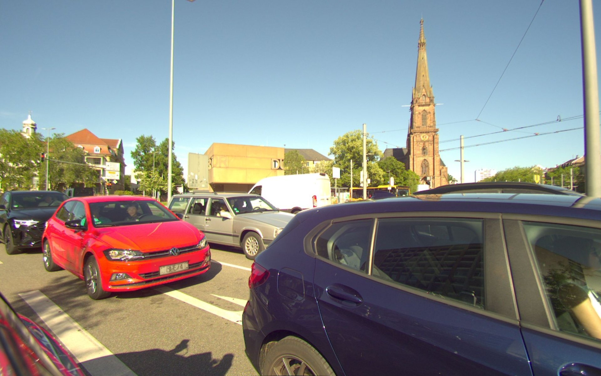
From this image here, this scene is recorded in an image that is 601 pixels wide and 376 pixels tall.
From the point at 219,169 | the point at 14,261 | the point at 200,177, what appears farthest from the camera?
the point at 219,169

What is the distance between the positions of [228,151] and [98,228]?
3442cm

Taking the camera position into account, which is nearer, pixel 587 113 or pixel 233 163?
pixel 587 113

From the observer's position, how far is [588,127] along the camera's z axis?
258 inches

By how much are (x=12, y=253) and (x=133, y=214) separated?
4.38 meters

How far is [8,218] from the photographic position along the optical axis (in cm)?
773

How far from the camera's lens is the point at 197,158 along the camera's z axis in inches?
589

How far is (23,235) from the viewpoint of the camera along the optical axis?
7.62m

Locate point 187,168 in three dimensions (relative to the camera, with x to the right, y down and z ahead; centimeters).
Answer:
(-502, -83, 1443)

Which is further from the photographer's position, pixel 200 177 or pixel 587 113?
pixel 200 177

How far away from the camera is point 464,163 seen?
30.3 m

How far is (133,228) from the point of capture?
472cm

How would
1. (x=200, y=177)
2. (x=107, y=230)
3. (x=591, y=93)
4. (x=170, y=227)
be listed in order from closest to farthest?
(x=107, y=230)
(x=170, y=227)
(x=591, y=93)
(x=200, y=177)

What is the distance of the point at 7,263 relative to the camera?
6838 mm

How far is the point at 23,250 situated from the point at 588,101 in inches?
545

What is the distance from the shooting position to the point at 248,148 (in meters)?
39.2

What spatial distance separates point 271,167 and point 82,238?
117 feet

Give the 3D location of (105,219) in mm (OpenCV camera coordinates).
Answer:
(-3605, 601, 5922)

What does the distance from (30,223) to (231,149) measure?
3107 centimetres

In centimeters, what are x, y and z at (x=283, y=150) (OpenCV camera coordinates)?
(-160, -466, 4097)

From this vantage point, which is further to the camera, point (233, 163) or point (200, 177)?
point (233, 163)

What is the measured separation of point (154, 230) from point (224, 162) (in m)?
34.1

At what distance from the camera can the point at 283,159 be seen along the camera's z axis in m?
40.9
